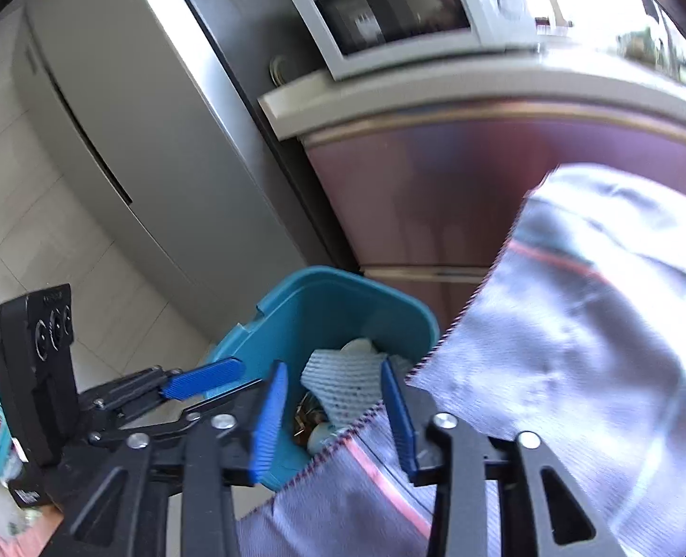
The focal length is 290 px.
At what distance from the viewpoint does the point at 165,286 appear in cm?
103.4

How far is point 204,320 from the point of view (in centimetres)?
116.2

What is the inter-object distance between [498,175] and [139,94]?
0.632 meters

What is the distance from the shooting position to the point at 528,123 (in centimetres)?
29.5

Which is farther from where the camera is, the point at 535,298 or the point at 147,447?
the point at 535,298

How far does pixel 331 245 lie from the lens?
2.107ft

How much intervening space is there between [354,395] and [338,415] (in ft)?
0.089

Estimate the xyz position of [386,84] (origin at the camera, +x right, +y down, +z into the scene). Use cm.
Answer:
(6.5, -27.8, 34.6)

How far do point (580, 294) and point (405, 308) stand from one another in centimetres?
15.1

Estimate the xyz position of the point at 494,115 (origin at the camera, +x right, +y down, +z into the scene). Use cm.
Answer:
(20.6, -22.5, 31.1)

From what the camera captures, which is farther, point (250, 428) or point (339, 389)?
point (339, 389)

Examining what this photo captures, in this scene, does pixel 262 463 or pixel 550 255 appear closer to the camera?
pixel 262 463

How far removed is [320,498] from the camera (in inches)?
4.21

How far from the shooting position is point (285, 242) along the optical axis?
54.9cm

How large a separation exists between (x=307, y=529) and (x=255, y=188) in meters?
0.479

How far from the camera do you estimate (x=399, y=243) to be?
1.878ft

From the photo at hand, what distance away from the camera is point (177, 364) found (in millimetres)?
1247
